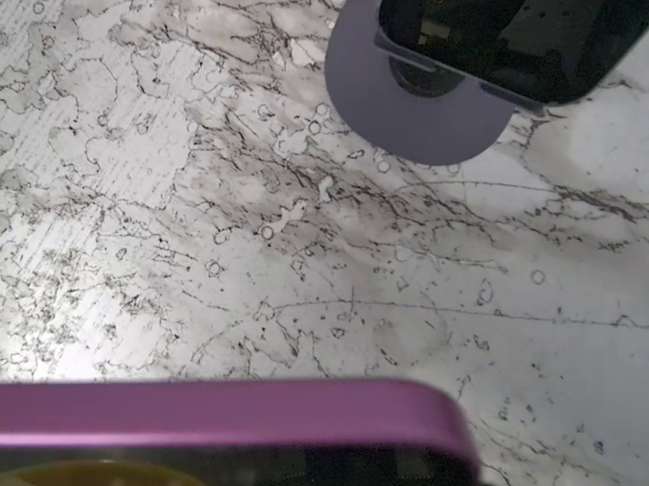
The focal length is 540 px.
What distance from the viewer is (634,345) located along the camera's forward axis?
0.252 m

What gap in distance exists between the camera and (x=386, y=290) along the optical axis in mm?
236

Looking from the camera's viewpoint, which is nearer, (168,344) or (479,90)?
(168,344)

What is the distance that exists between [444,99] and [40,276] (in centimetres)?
18.8

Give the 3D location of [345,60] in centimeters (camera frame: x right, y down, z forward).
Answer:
(0.7, -7.5, 24.0)

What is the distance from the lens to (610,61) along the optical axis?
0.589 feet

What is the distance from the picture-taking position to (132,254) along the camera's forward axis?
219mm

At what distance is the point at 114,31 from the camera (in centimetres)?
22.4

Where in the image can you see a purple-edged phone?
(190,415)

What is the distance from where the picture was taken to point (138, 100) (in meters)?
0.224

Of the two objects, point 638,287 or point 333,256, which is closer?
point 333,256

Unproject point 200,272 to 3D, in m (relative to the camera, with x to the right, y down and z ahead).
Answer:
(-0.054, 0.012, 0.224)

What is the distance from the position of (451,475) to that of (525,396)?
186 millimetres

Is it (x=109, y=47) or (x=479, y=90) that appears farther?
(x=479, y=90)

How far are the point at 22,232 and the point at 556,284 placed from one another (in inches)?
8.89

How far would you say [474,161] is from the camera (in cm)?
24.7

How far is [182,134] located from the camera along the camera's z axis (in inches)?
8.91

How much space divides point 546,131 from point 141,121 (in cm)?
17.4
